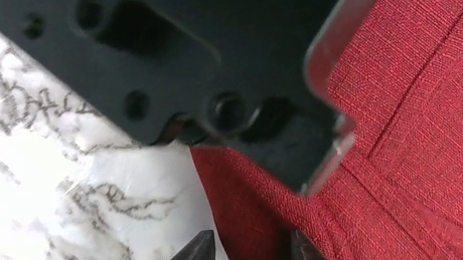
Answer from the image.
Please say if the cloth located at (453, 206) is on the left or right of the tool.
right
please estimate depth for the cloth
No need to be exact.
177 millimeters
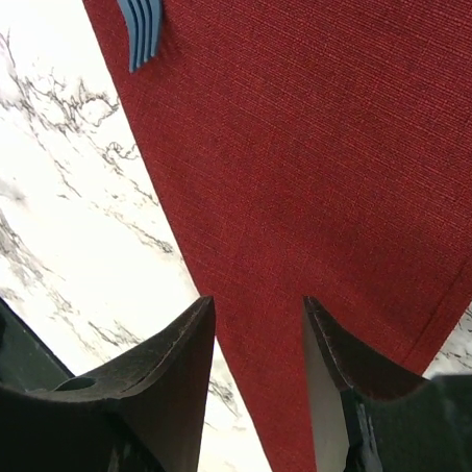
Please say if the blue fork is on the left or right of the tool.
left
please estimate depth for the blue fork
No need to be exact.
188 millimeters
